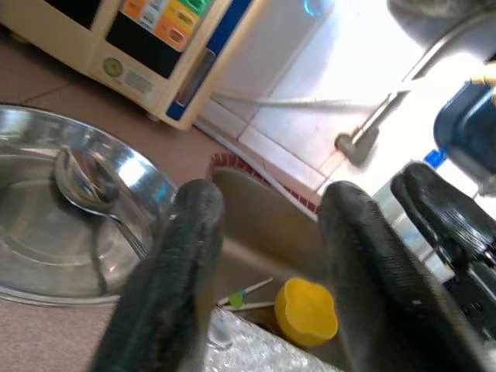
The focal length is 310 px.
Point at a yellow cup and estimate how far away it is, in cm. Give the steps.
Location: (308, 311)
Edges: (298, 277), (311, 346)
Size in pixels = sqrt((311 - 298)^2 + (346 - 277)^2) = 70 px
Real size ≈ 10.7 cm
Depth = focal length * real size / size in pixels = 310 * 10.7 / 70 = 47.4 cm
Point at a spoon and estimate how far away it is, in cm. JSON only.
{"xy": [86, 182], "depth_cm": 22.0}
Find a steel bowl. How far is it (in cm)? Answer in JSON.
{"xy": [39, 256], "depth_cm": 17.3}
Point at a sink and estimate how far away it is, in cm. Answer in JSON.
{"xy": [256, 241], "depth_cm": 55.0}
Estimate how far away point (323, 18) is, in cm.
47.6
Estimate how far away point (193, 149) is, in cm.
40.7
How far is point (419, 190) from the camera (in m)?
0.210
